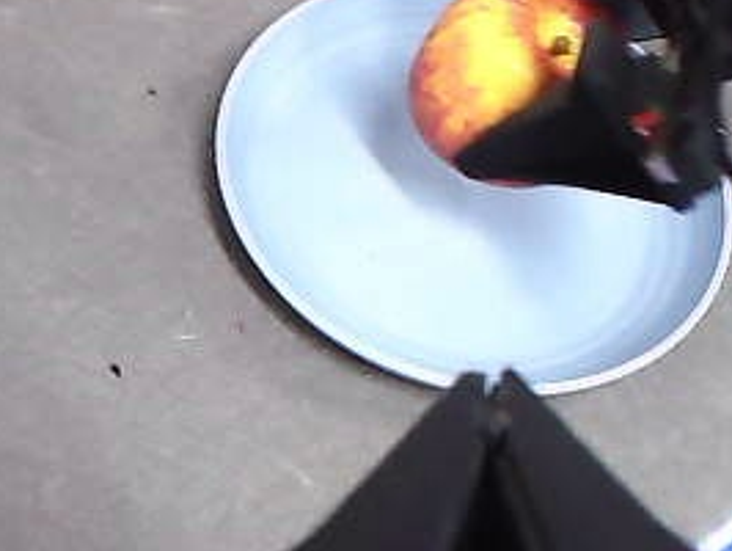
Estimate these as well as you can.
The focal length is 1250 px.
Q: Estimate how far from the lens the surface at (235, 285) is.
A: 44.8 cm
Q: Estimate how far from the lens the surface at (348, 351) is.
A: 43.7 cm
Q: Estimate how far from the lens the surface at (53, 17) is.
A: 50.2 cm
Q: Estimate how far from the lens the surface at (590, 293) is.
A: 45.9 cm
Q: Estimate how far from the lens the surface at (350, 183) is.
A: 47.2 cm
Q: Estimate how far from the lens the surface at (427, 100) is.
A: 42.8 cm
